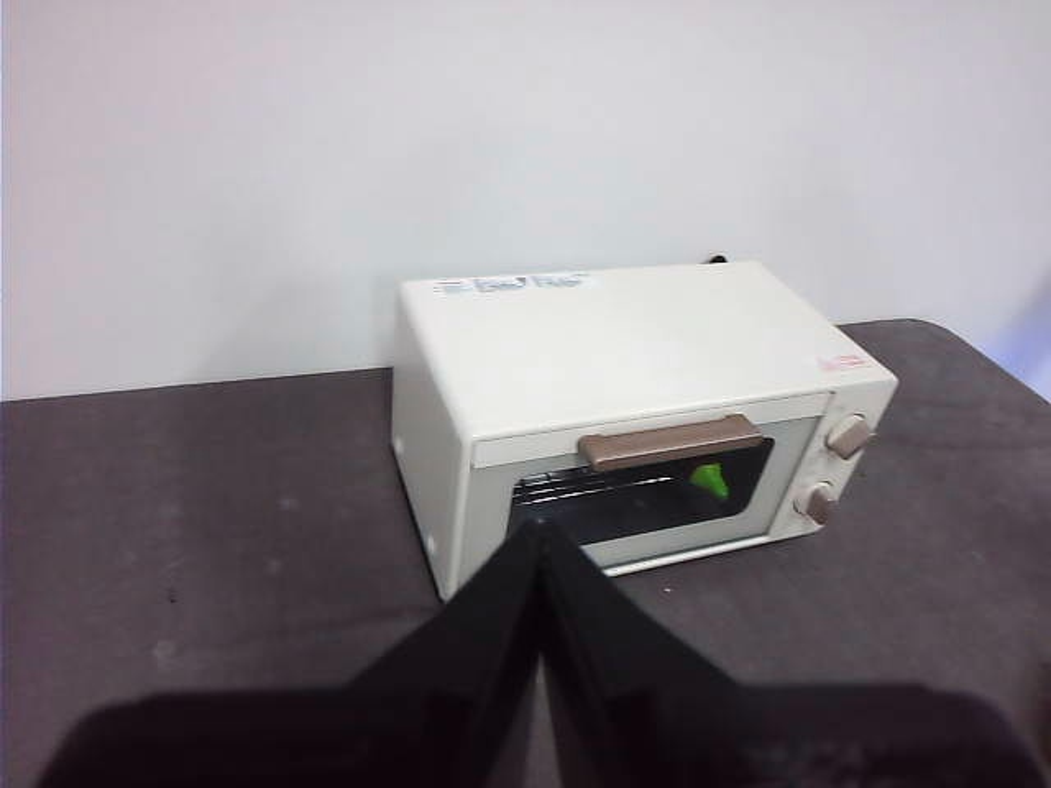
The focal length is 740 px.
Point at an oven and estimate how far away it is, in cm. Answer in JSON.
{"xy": [639, 411], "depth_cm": 51.2}
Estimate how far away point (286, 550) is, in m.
0.64
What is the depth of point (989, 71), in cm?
91.1
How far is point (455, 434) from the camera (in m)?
0.49
